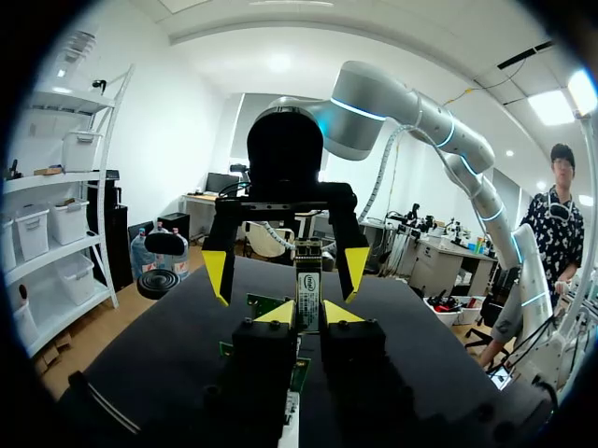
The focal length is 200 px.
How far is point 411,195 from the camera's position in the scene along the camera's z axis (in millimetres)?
2908

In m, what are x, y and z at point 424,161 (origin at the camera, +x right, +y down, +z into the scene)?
(1.959, -1.119, 2.756)

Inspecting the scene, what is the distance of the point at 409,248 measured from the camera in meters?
2.231

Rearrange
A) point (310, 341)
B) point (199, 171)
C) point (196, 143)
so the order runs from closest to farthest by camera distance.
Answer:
point (310, 341), point (196, 143), point (199, 171)

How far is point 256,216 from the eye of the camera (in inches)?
7.69

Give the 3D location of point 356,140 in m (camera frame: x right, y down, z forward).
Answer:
(0.077, -0.141, 0.287)

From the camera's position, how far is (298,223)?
7.682ft

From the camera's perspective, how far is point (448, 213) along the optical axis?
282.0 cm

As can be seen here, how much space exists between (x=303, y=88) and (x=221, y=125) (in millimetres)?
1554

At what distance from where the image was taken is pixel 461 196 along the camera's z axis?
8.737 ft

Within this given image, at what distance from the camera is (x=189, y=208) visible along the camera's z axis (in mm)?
2591

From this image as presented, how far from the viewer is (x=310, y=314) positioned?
0.108 meters

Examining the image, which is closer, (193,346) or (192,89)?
(193,346)

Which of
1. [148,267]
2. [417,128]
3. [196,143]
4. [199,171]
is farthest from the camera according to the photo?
[199,171]

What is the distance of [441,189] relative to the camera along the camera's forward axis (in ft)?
9.146

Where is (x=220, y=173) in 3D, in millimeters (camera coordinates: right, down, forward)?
(-1510, -948, 3042)

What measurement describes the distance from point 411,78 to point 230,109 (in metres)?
2.919

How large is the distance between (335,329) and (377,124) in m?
0.302

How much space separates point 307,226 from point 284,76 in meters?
2.160

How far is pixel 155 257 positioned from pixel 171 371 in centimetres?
180.7

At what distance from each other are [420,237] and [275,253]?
1.561 m

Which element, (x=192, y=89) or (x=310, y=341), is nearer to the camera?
(x=310, y=341)

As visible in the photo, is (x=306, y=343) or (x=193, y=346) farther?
(x=306, y=343)
